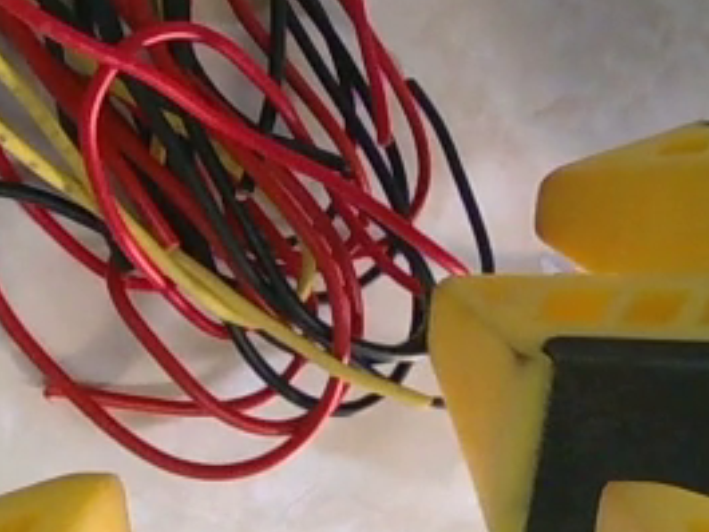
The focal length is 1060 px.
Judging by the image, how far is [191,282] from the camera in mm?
199

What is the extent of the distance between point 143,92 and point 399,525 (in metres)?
0.14

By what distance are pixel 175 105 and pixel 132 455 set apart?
0.08 meters

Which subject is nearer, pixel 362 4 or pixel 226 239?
pixel 226 239

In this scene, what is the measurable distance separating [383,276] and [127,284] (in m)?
0.07

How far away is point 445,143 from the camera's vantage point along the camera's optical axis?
26.5 centimetres

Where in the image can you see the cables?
[132, 86]

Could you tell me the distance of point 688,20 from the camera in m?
0.36

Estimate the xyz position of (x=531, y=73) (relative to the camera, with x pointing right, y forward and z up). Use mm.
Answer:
(52, 304, 57)

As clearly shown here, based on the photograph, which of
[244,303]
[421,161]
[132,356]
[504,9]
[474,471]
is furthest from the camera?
[504,9]

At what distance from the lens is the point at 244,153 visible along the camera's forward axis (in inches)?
7.89

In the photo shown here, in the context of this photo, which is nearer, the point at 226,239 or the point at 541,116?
the point at 226,239

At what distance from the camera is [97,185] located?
0.19 metres

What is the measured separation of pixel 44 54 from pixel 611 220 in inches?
4.45

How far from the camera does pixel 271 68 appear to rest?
0.749 ft

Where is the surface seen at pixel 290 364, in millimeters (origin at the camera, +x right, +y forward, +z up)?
(-15, 248, -22)

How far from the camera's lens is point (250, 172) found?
0.21 m

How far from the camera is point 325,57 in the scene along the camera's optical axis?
252mm
